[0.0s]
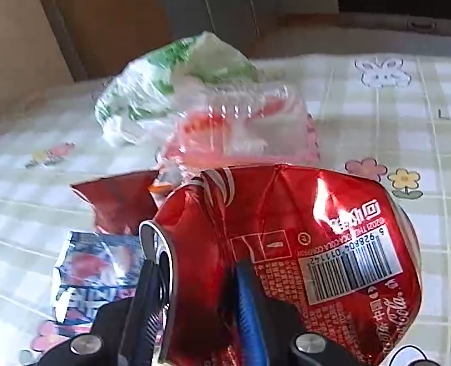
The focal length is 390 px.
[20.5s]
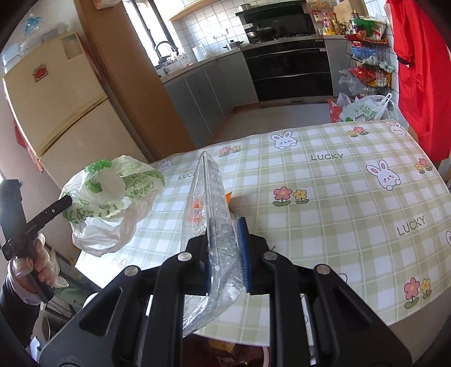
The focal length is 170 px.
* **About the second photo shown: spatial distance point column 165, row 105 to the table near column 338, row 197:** 1035 millimetres
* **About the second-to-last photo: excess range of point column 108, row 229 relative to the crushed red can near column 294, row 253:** 173 millimetres
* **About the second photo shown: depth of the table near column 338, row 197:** 306 millimetres
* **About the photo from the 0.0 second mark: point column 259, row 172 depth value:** 152 millimetres
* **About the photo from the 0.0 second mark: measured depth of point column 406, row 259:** 130 millimetres
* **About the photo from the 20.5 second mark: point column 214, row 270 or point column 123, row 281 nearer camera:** point column 123, row 281
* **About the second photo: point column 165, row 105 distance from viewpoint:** 968 millimetres
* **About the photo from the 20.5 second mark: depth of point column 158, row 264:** 341 millimetres
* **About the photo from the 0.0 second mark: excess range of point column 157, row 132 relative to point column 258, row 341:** 369 millimetres
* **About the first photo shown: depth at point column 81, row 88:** 705 millimetres
